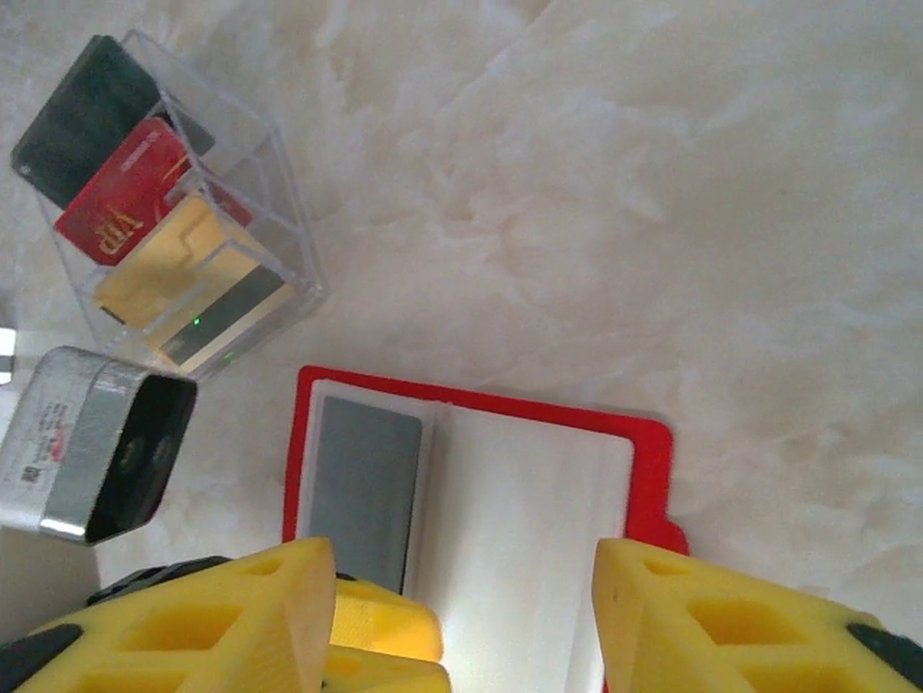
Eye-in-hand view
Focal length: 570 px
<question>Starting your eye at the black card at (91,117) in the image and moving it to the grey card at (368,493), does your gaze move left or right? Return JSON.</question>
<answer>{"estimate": "right"}</answer>
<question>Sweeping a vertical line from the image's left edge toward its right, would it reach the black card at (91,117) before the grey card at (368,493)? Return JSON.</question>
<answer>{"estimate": "yes"}</answer>
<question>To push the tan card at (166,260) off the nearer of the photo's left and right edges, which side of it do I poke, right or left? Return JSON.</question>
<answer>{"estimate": "right"}</answer>
